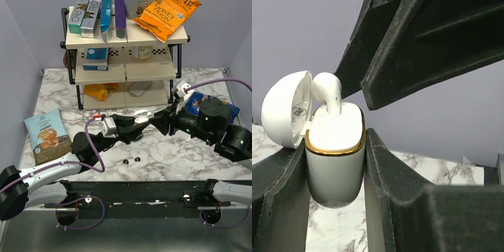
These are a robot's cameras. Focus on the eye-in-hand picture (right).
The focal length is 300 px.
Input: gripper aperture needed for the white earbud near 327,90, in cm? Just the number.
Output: 1.4
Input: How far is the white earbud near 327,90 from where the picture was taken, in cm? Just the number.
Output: 13.6
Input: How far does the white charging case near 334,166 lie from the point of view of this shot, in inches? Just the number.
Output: 4.0
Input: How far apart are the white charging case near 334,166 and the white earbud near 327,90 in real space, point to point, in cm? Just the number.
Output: 4.4
